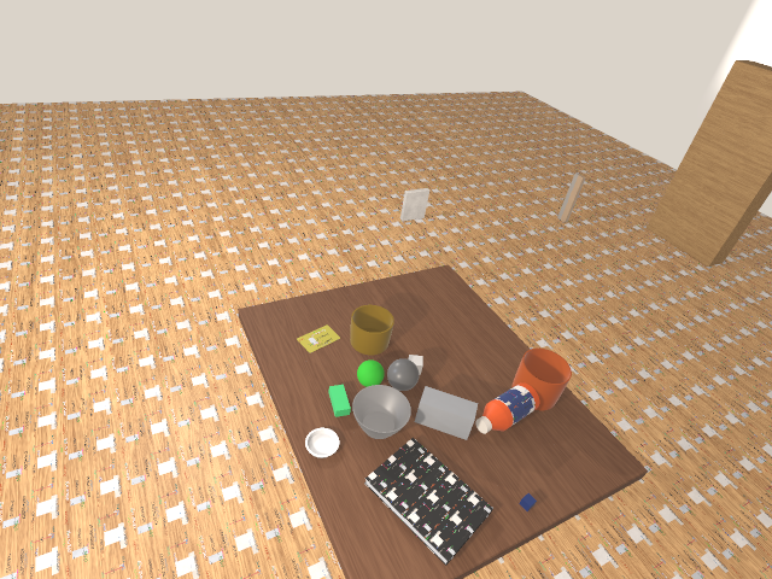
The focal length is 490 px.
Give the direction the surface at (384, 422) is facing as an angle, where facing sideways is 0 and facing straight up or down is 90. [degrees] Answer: 90 deg
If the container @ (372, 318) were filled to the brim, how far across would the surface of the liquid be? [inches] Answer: 3.5 in
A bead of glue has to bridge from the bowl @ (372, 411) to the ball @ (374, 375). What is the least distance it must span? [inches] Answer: 1.2 in
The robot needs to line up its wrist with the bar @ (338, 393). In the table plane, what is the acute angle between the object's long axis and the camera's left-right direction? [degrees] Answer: 73 deg
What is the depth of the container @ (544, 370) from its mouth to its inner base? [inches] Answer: 3.3 in
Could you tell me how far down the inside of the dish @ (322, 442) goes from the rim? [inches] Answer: 0.3 in
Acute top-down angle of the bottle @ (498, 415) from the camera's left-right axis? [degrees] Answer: 37 deg
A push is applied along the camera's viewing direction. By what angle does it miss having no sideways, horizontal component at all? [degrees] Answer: 52 deg
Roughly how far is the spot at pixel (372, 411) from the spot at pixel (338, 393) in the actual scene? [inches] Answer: 3.0 in
